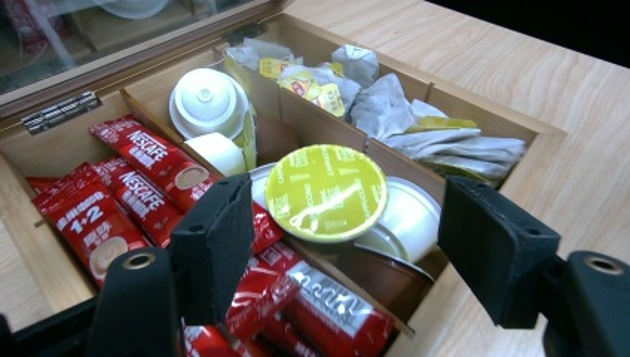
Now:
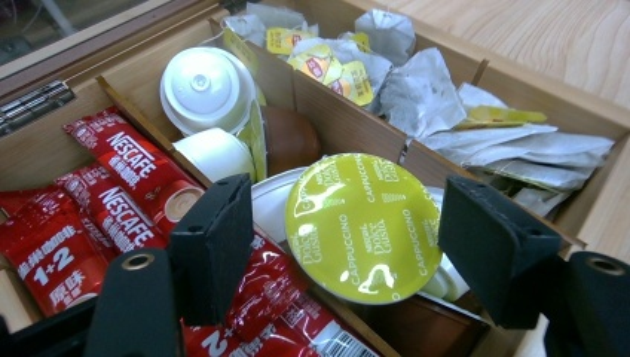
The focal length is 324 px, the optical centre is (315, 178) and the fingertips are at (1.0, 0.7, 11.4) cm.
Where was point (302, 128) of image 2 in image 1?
[286, 134]
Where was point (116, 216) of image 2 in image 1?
[134, 190]
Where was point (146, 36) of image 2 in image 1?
[163, 59]
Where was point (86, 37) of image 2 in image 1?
[117, 58]
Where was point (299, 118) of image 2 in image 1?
[284, 127]
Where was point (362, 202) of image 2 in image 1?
[323, 175]
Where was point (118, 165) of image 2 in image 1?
[136, 153]
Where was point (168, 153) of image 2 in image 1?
[178, 145]
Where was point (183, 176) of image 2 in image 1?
[190, 159]
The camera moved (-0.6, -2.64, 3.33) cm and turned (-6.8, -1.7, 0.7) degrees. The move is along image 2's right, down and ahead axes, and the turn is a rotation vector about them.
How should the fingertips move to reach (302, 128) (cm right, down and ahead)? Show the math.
In image 1: (286, 134)
Lens distortion: small
Without the rotation = (286, 134) rotated by (6.8, 1.7, -0.7) degrees = (294, 94)
Disparity in y = 94 - 128 = -34 px
Pixels from centre = 94 - 178 = -84 px
Depth = (focal length · move down - pixels from centre · move ahead) / disparity = (324 · (-2.64) - (-84) · 3.33) / (-34) = (-855.36 - (-279.72)) / (-34) = -575.64 / (-34) = 16.9 cm
Right of the camera = (x - centre x) · depth / focal length = (302 - 315) · 16.9 / 324 = -0.7 cm
Down from the camera = (y - centre y) · depth / focal length = (128 - 178) · 16.9 / 324 = -2.6 cm
Offset = (right, down, depth) - fingertips = (-0.7, -2.6, 16.9) - (1.0, 0.7, 11.4) = (-1.7, -3.3, 5.5) cm
Between the fingers? no
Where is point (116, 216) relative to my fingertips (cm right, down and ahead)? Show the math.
In image 1: (134, 190)
Lens distortion: small
Without the rotation = (134, 190) rotated by (6.8, 1.7, -0.7) degrees = (146, 154)
Disparity in y = 154 - 216 = -62 px
Pixels from centre = 154 - 178 = -24 px
Depth = (focal length · move down - pixels from centre · move ahead) / disparity = (324 · (-2.64) - (-24) · 3.33) / (-62) = (-855.36 - (-79.92)) / (-62) = -775.44 / (-62) = 12.5 cm
Right of the camera = (x - centre x) · depth / focal length = (116 - 315) · 12.5 / 324 = -7.7 cm
Down from the camera = (y - centre y) · depth / focal length = (216 - 178) · 12.5 / 324 = 1.5 cm
Offset = (right, down, depth) - fingertips = (-7.7, 1.5, 12.5) - (1.0, 0.7, 11.4) = (-8.7, 0.8, 1.1) cm
Between the fingers? no
